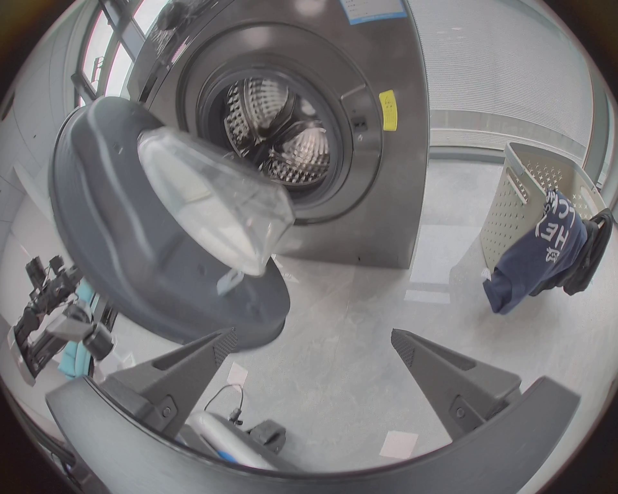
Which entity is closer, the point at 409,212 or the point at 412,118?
the point at 412,118

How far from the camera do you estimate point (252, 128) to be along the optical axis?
0.55m

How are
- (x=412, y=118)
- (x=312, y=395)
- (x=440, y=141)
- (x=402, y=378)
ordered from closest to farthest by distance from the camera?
1. (x=412, y=118)
2. (x=402, y=378)
3. (x=312, y=395)
4. (x=440, y=141)

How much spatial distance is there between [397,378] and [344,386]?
0.15m

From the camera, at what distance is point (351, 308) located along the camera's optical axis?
1.709ft

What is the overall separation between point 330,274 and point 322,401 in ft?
1.40

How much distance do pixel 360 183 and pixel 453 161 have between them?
88.8cm

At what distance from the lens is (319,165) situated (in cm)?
52.2

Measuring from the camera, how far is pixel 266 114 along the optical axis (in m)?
0.50

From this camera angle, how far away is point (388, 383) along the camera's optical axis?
352 millimetres

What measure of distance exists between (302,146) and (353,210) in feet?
1.22

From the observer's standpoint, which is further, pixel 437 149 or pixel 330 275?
pixel 437 149

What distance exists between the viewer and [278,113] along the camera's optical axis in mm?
478

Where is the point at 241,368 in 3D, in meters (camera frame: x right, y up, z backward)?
(-0.256, -0.464, -0.522)

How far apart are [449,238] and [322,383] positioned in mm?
659

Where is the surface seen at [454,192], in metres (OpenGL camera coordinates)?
(0.669, 0.248, -0.598)

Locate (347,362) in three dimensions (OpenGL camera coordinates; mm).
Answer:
(113, -343, -429)

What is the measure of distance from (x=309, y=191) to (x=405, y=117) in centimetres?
25.8

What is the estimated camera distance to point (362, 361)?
1.362ft

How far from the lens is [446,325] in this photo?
0.37 meters

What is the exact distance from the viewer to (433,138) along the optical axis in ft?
2.36

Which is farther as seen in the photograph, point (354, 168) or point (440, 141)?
point (440, 141)

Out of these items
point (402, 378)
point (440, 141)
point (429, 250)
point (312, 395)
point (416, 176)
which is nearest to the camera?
point (416, 176)
